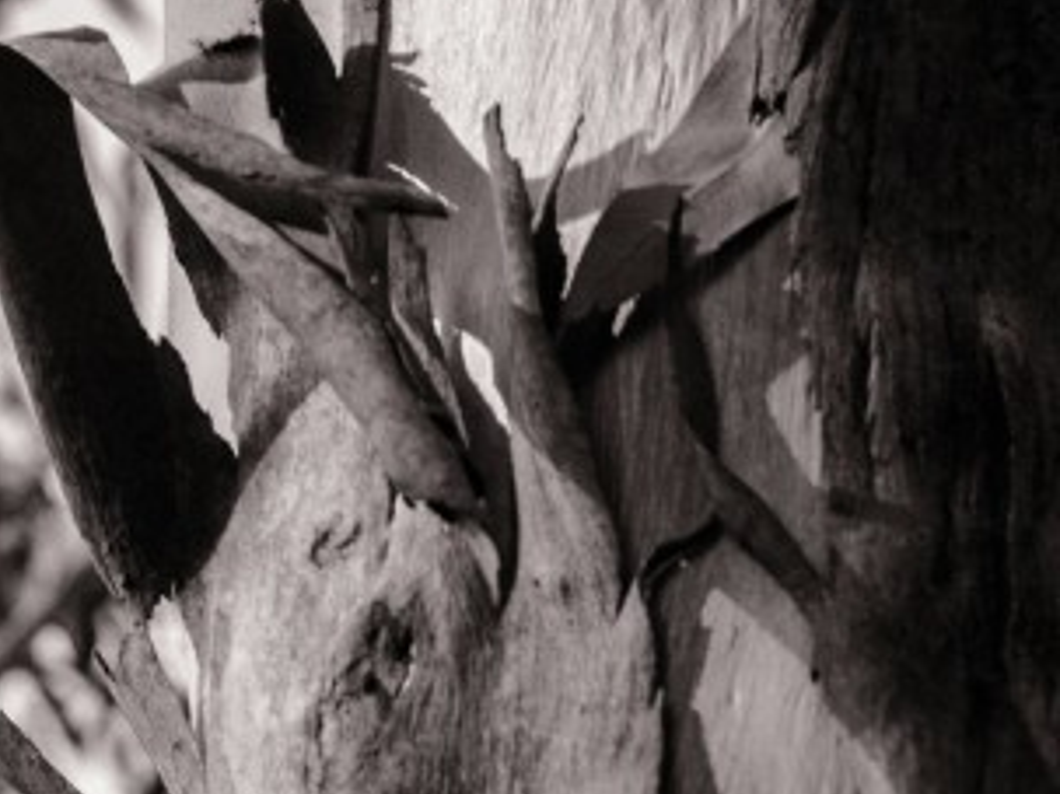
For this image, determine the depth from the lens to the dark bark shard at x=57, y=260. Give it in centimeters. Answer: 110.6
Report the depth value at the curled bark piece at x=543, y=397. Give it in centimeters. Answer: 102.6
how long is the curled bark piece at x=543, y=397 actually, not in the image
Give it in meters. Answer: 0.144
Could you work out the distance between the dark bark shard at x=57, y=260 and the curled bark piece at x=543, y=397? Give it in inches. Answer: 7.0
